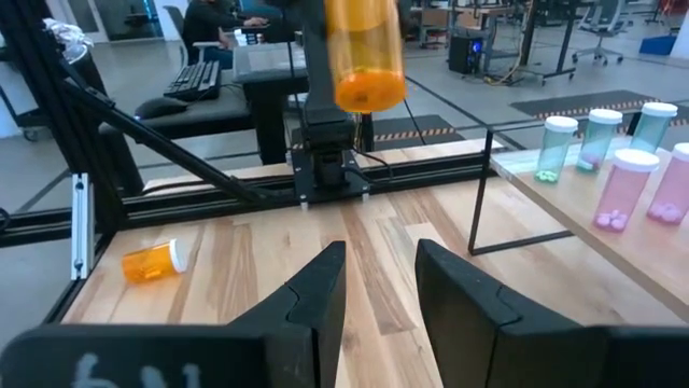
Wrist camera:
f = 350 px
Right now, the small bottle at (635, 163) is 26.2 cm from the gripper tips.
